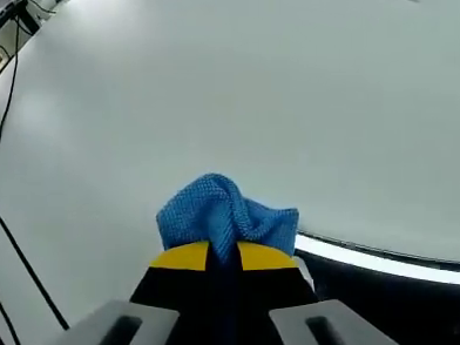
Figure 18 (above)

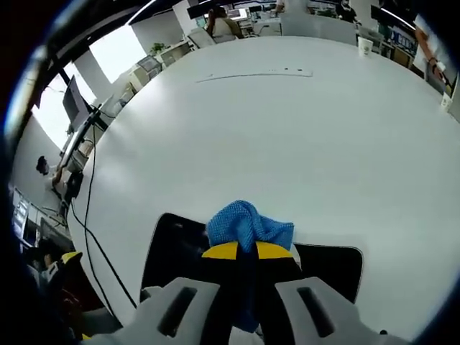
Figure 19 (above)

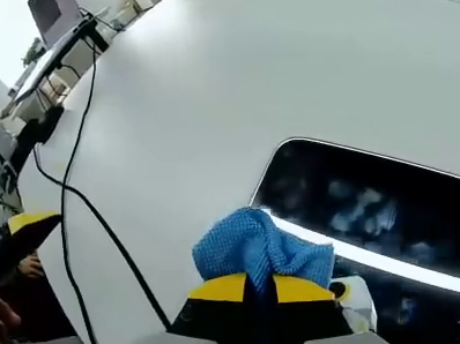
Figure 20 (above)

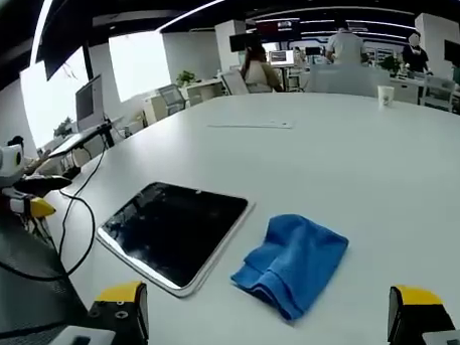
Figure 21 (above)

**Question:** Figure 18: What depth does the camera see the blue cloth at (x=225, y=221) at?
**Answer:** 115 millimetres

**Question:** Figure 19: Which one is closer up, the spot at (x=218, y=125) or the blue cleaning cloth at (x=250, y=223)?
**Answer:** the blue cleaning cloth at (x=250, y=223)

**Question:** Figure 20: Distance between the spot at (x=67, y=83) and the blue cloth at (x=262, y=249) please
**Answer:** 3987 millimetres

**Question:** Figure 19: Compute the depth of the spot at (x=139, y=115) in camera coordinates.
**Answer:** 362 millimetres

